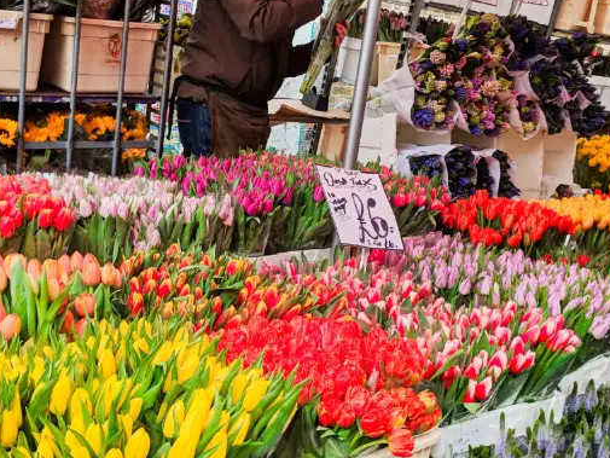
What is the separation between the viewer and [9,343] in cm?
103

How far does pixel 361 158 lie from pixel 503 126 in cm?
66

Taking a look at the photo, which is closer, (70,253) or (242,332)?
(242,332)

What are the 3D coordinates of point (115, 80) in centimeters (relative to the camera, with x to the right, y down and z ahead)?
(-90, -71, 330)

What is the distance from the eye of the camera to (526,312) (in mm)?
1622

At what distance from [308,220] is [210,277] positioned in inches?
28.2

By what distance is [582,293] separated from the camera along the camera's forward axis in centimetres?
190

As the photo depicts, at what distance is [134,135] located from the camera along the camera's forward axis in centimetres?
366

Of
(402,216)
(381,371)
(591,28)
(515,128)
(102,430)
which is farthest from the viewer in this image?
(591,28)

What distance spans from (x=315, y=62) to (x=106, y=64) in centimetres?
132

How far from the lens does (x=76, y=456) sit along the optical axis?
0.79 metres

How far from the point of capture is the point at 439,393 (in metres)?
1.33

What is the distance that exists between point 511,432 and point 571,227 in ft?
4.71

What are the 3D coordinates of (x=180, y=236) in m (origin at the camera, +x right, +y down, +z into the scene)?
(-0.30, 0.02, 1.68)

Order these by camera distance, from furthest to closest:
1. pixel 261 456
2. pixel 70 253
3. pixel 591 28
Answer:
pixel 591 28 → pixel 70 253 → pixel 261 456

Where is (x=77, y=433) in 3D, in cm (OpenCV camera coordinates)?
(-26, 24, 80)

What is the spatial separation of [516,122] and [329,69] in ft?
4.22

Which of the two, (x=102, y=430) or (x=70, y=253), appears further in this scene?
(x=70, y=253)

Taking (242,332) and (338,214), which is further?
(338,214)

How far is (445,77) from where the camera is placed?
312 centimetres

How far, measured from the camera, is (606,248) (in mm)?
2625

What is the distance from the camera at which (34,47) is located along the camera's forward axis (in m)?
2.94

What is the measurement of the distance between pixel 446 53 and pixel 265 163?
128 cm
